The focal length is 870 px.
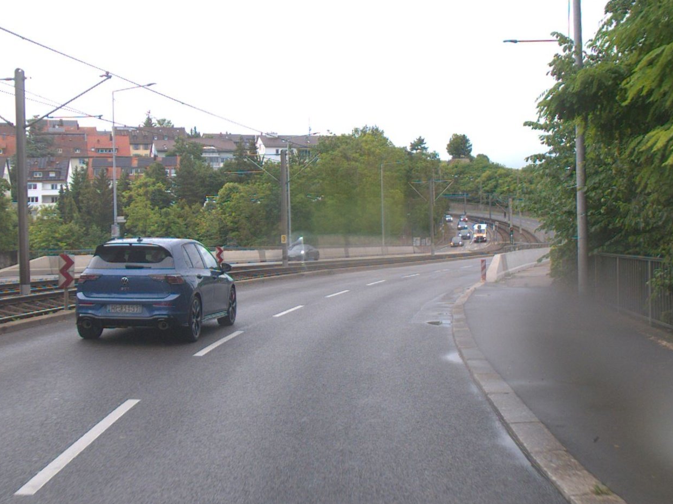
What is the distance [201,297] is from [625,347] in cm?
576

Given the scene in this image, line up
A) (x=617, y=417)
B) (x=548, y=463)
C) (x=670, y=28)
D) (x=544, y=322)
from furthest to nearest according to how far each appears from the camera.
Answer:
(x=544, y=322), (x=670, y=28), (x=617, y=417), (x=548, y=463)

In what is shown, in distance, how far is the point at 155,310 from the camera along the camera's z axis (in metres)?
11.3

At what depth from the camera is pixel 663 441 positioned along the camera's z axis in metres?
6.45

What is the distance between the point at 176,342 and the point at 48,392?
12.2 feet

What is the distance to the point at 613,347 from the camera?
36.5 feet

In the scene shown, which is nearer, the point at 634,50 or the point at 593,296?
the point at 634,50

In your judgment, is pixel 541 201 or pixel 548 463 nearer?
pixel 548 463

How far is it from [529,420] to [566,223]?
12047mm

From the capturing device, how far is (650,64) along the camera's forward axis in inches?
293

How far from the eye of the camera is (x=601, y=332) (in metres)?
12.5

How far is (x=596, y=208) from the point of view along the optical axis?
1674cm

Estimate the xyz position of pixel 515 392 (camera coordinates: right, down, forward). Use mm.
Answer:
(1737, 1303, 8635)

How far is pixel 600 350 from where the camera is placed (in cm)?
1103

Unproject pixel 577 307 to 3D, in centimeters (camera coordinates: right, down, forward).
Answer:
(458, 101, 1699)

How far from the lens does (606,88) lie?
976 centimetres

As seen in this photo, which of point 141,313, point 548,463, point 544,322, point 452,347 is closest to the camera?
point 548,463

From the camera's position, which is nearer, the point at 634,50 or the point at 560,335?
the point at 634,50

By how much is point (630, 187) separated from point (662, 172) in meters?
1.72

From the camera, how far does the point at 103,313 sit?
37.0 ft

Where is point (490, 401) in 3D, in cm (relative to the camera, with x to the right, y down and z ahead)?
(147, 137, 849)

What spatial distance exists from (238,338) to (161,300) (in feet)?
5.71

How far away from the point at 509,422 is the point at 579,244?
10.8m
